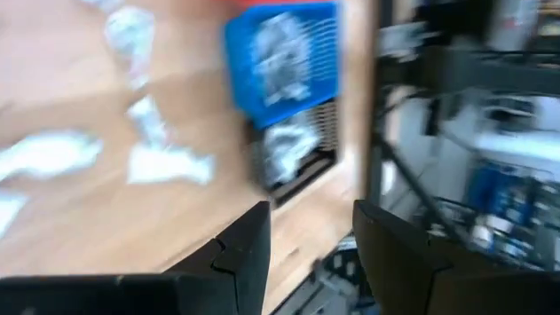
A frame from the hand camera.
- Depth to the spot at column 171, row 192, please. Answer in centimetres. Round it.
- That's 30 cm.
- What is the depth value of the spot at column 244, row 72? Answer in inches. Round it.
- Its depth is about 11 in.
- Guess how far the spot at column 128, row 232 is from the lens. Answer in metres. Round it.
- Estimated at 0.27 m.
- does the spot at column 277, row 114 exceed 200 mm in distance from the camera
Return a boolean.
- true
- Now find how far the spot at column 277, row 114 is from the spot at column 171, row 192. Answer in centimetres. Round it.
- That's roughly 14 cm.
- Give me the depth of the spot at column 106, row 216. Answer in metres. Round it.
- It's 0.26 m away.
